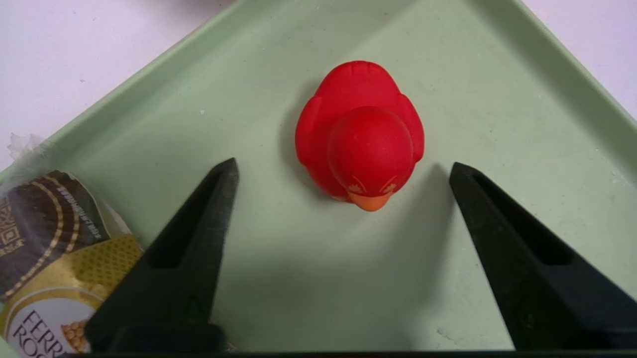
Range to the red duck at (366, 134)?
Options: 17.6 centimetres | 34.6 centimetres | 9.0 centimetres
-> 9.0 centimetres
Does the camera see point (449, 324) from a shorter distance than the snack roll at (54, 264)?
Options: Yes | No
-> No
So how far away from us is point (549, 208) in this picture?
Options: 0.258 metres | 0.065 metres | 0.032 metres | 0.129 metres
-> 0.129 metres
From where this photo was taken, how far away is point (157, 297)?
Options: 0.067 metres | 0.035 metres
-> 0.067 metres
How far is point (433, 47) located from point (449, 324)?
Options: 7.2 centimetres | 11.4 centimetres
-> 11.4 centimetres
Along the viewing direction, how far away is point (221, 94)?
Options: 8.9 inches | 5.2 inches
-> 5.2 inches
